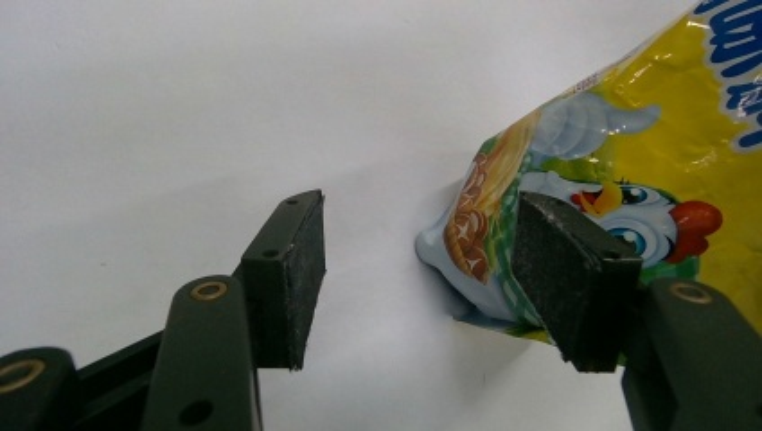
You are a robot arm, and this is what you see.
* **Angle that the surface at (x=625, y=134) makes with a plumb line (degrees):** 29
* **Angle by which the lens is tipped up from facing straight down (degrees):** 32
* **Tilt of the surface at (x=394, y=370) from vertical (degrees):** 90
